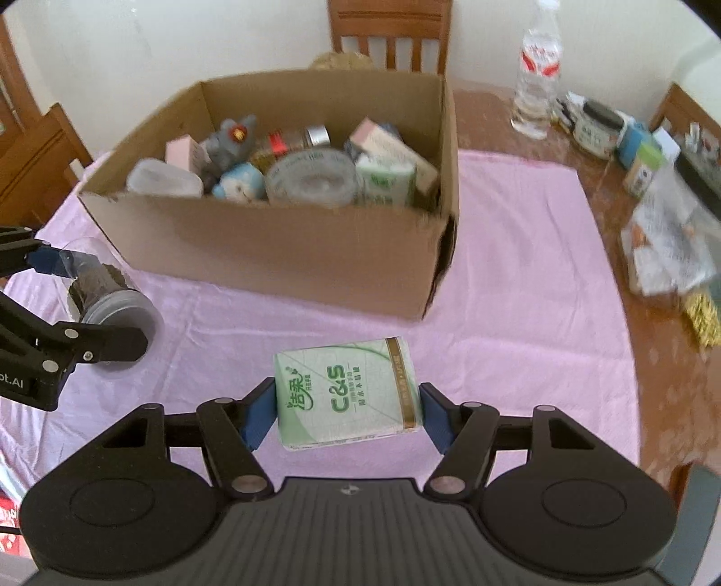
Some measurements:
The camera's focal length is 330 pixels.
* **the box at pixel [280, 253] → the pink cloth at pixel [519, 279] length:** 0.19 m
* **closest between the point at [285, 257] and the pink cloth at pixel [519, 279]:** the point at [285, 257]
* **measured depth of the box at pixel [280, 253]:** 0.20 m
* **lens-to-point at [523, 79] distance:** 0.33 m
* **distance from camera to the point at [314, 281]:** 0.22 m
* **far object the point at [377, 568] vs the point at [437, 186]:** the point at [437, 186]
